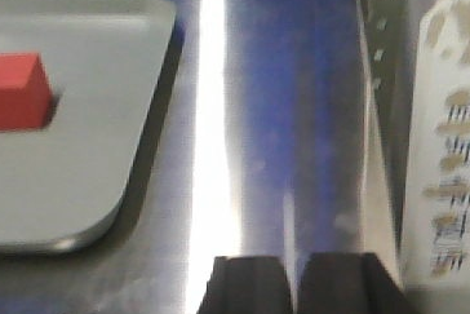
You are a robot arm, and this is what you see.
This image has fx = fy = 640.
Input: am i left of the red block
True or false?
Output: False
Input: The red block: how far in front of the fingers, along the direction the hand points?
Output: 0.251 metres
